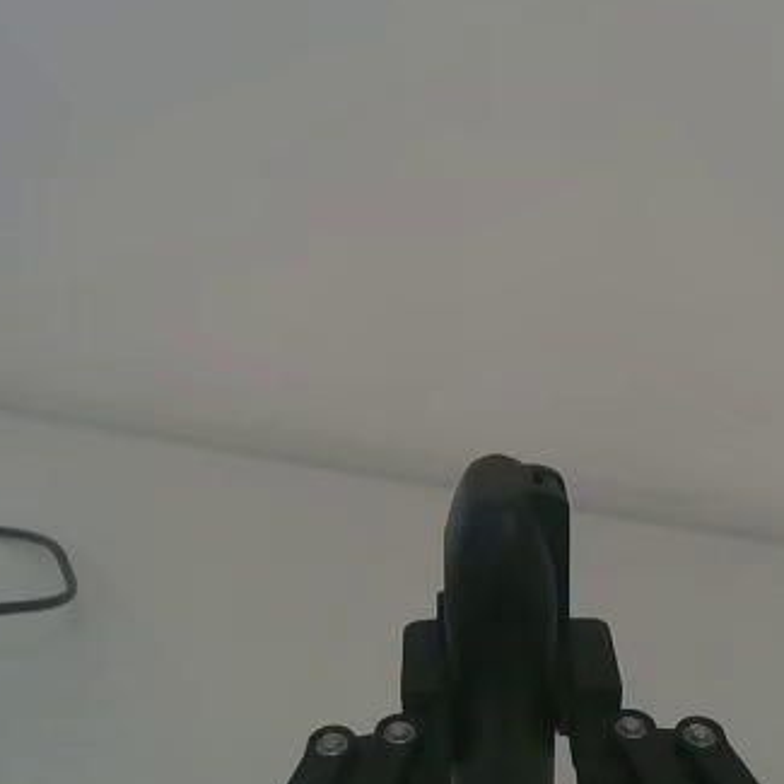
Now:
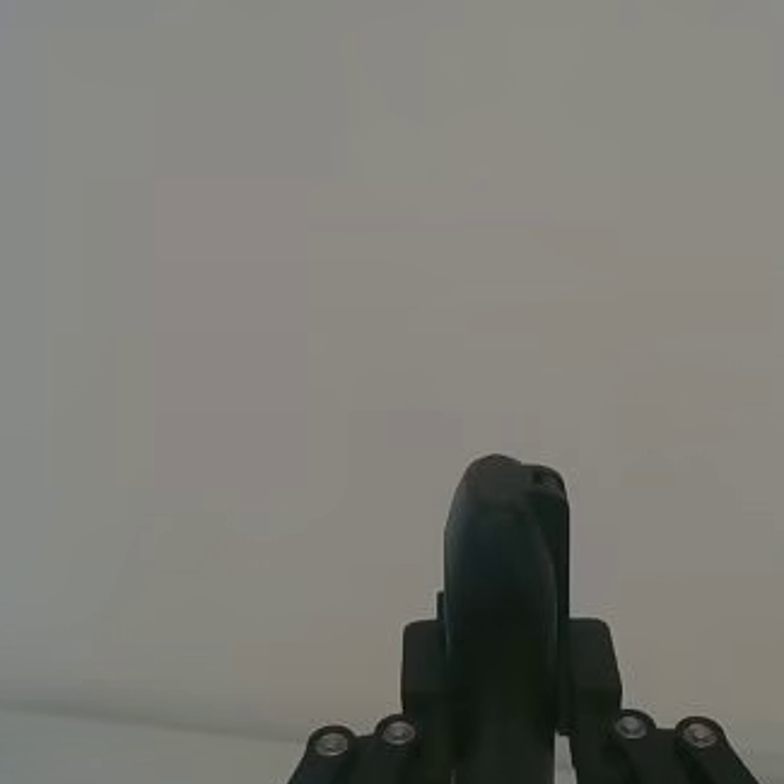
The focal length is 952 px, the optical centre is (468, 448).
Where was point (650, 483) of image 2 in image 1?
[577, 199]
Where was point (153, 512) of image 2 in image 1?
[16, 174]
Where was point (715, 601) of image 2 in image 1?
[623, 335]
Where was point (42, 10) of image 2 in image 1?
out of view
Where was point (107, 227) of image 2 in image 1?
out of view
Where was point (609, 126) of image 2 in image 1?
out of view
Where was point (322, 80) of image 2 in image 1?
out of view
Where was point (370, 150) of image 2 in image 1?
out of view
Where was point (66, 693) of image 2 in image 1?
out of view
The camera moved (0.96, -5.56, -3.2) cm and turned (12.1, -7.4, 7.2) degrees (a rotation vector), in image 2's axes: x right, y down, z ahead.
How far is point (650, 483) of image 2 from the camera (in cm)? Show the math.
Same point in image 1: (577, 199)
Lens distortion: small
Without the rotation = (577, 199) rotated by (-12.1, 7.4, -7.2) degrees = (679, 383)
Disparity in y = 383 - 483 = -100 px
Pixels from centre = 383 - 448 = -65 px
Depth = (focal length * move down - pixels from centre * move ahead) / disparity = (952 * (-5.56) - (-65) * (-3.2)) / (-100) = (-5293.12 - 208) / (-100) = -5501.12 / (-100) = 55.0 cm
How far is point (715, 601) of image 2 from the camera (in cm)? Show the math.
Same point in image 1: (623, 335)
Lens distortion: small
Without the rotation = (623, 335) rotated by (-12.1, 7.4, -7.2) degrees = (748, 509)
Disparity in y = 509 - 601 = -92 px
Pixels from centre = 509 - 448 = 61 px
Depth = (focal length * move down - pixels from centre * move ahead) / disparity = (952 * (-5.56) - 61 * (-3.2)) / (-92) = (-5293.12 - (-195.2)) / (-92) = -5097.92 / (-92) = 55.4 cm
